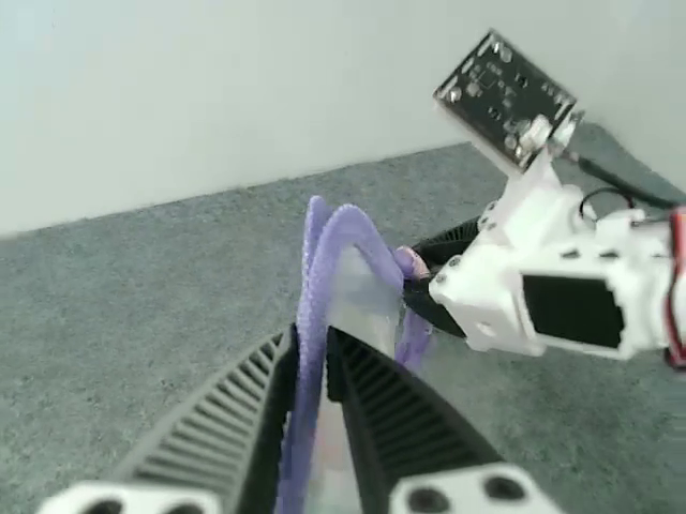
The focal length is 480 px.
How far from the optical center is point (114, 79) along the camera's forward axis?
0.42 meters

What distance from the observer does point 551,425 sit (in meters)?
0.40

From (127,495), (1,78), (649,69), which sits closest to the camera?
(127,495)

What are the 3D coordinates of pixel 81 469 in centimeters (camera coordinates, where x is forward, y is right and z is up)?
(33.7, -18.0, -14.7)

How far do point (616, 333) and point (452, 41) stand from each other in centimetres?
45.7

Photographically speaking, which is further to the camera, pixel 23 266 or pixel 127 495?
pixel 23 266

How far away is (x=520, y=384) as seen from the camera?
428mm

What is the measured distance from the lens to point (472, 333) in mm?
241

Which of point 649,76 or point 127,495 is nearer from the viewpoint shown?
point 127,495

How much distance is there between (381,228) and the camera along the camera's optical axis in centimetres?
56.6

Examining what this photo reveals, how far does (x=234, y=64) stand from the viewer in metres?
0.46

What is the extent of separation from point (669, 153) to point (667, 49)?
0.461 ft

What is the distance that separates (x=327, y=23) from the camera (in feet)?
1.54

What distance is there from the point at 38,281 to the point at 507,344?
0.43m

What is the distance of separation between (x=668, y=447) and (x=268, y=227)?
0.43 metres

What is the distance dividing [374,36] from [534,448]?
413 mm

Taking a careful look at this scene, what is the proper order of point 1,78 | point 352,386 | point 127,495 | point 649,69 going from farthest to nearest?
1. point 649,69
2. point 1,78
3. point 352,386
4. point 127,495

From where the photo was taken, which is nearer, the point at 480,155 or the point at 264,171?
the point at 264,171

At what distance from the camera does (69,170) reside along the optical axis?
0.45 metres

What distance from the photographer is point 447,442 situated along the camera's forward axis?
85 millimetres

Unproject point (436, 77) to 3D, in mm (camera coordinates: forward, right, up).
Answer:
(572, 112, 213)

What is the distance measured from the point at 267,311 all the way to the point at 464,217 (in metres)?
0.28

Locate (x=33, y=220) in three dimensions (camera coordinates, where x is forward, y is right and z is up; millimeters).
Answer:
(466, -295, 36)
